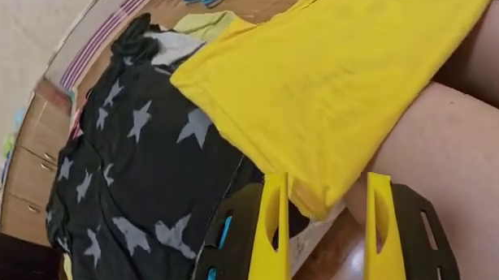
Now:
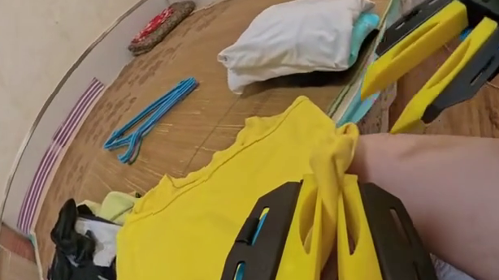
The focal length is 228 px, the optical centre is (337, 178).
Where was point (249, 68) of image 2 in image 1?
out of view
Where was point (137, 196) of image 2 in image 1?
[218, 19]
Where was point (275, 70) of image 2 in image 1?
out of view
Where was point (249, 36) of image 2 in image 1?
out of view
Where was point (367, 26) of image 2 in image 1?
out of view
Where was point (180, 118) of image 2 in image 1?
out of view
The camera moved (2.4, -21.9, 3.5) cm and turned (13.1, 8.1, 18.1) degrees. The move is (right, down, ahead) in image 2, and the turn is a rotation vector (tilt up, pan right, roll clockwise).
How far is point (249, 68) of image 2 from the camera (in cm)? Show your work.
Match in image 1: out of view, so can't triangulate
Depth ≈ 45.9 cm
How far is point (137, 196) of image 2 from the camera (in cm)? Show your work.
Match in image 1: (218, 19)
Lens distortion: too large to triangulate
Depth ≈ 42.8 cm
